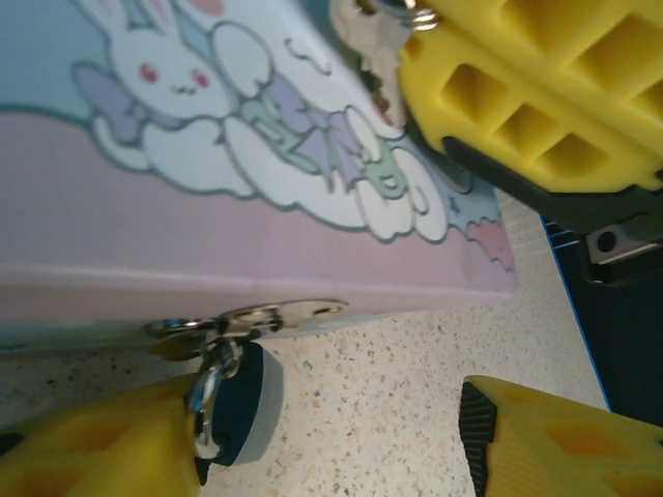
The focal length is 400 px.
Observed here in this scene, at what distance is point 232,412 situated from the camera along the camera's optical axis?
0.082 m

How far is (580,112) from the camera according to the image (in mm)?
66

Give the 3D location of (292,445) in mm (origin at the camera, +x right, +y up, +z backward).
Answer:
(-13, -64, -131)

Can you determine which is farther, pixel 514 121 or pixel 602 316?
pixel 602 316

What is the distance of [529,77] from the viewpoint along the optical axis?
0.064 m

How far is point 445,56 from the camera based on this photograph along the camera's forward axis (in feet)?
0.219

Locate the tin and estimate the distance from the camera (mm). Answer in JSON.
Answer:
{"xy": [207, 238], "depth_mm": 41}

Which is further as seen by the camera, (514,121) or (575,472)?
(514,121)

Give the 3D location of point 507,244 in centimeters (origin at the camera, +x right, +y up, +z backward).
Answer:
(5.0, 0.1, -11.4)

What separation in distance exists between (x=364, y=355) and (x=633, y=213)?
0.386ft

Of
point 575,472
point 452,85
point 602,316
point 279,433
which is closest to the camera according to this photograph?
point 575,472

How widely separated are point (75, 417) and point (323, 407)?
9.2 centimetres

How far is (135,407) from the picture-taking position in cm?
7.3

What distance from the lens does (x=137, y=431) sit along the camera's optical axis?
6.6cm

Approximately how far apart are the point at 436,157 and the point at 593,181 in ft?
0.106

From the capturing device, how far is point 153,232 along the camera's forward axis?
0.119 feet

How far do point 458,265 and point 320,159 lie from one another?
1.62 inches

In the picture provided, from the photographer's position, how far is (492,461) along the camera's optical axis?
0.076 metres
